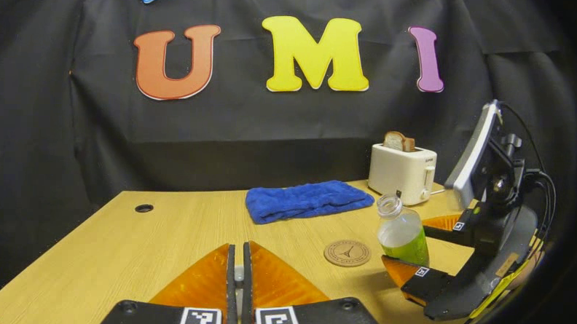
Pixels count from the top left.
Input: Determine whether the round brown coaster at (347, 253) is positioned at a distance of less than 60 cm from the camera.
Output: Yes
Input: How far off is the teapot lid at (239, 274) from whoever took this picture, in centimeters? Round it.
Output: The depth is 11 cm.
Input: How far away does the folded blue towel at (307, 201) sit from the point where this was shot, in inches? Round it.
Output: Estimated at 21 in.
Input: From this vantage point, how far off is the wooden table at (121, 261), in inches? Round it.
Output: Around 12 in.
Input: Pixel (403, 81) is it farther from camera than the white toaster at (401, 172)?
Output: Yes
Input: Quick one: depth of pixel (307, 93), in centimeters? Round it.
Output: Depth: 67 cm.
